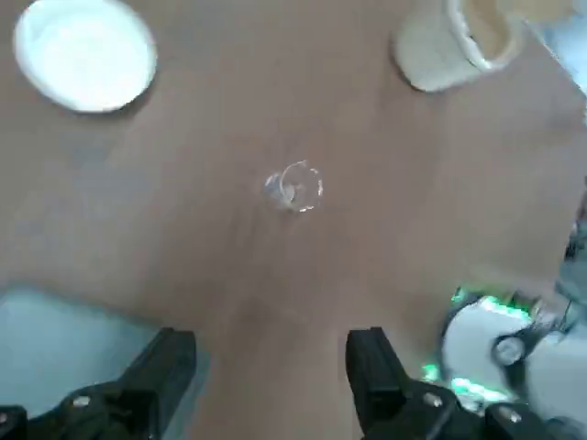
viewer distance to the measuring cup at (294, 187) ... 20.2 in
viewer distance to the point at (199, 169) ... 17.9 in
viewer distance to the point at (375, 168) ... 22.7 in
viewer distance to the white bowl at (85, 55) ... 15.1 in
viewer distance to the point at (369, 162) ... 22.5 in
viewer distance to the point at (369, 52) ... 22.4 in
